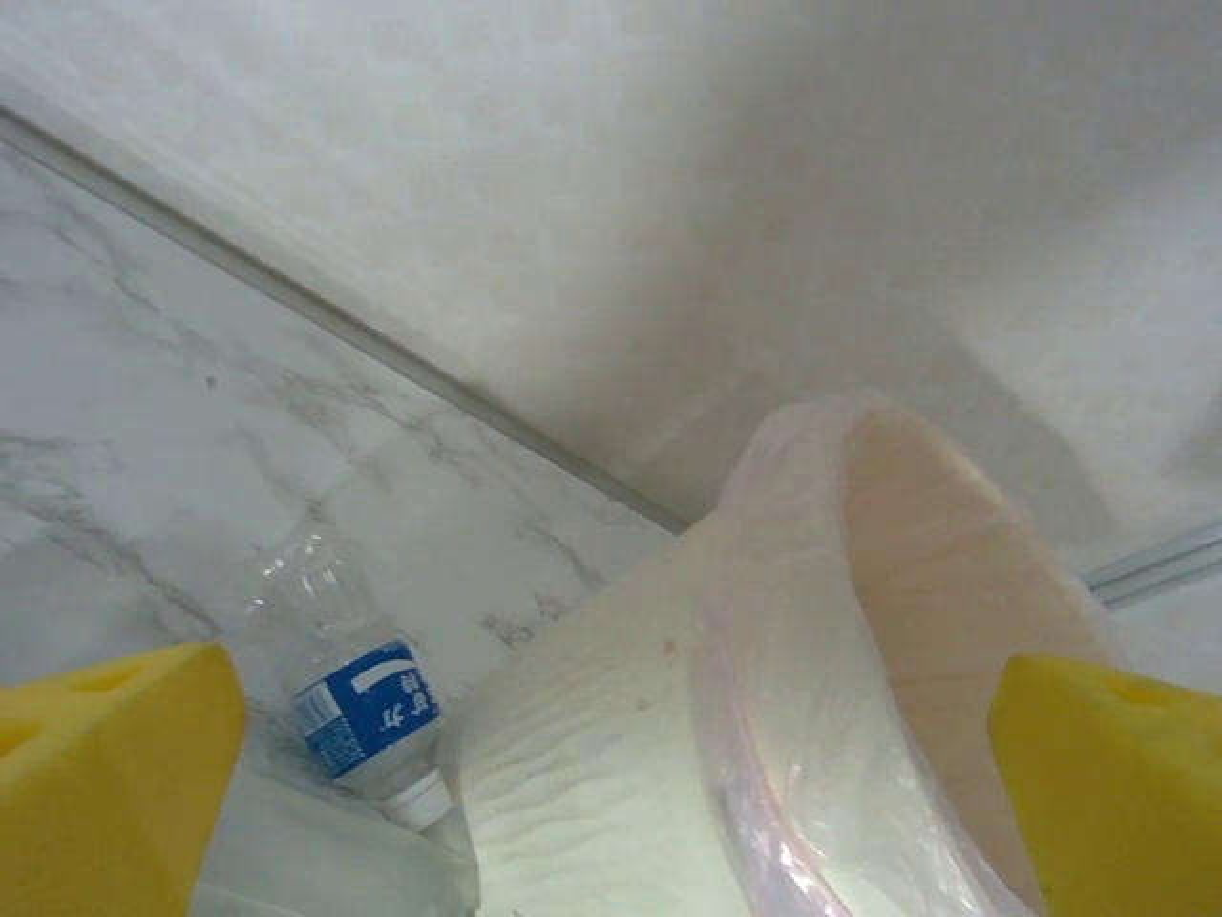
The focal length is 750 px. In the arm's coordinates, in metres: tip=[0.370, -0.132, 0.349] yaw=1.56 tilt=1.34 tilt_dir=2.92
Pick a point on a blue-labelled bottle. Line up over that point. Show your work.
Blue-labelled bottle: at (363, 707)
Going straight down, the gripper lands: below the image
Offset right in the image ≈ 0.080 m
Offset up in the image ≈ 0.109 m
Image right, in the arm's axes = (cos(yaw), sin(yaw)) = (cos(1.56), sin(1.56)) = (0.011, 1.000)
Image up, in the arm's axes = (-sin(yaw), cos(yaw)) = (-1.000, 0.011)
Move = offset right × image right + offset up × image up = 0.080 × (0.011, 1.000) + 0.109 × (-1.000, 0.011) = (-0.108, 0.081) m
New position = tip + move = (0.370, -0.132) + (-0.108, 0.081) = (0.262, -0.051) m
Length of the move = √((-0.108)² + 0.081²) = 0.135 m
Lined up already (within 0.02 m)? 0.135 ≥ 0.02, so no
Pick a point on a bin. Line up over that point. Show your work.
Bin: at (631, 765)
Going straight down, the gripper lands: below the image
Offset right in the image ≈ 0.141 m
Offset up in the image ≈ 0.066 m
Image right, in the arm's axes = (cos(yaw), sin(yaw)) = (cos(1.56), sin(1.56)) = (0.011, 1.000)
Image up, in the arm's axes = (-sin(yaw), cos(yaw)) = (-1.000, 0.011)
Move = offset right × image right + offset up × image up = 0.141 × (0.011, 1.000) + 0.066 × (-1.000, 0.011) = (-0.064, 0.142) m
New position = tip + move = (0.370, -0.132) + (-0.064, 0.142) = (0.306, 0.010) m
Length of the move = √((-0.064)² + 0.142²) = 0.156 m
Lined up already (within 0.02 m)? 0.156 ≥ 0.02, so no
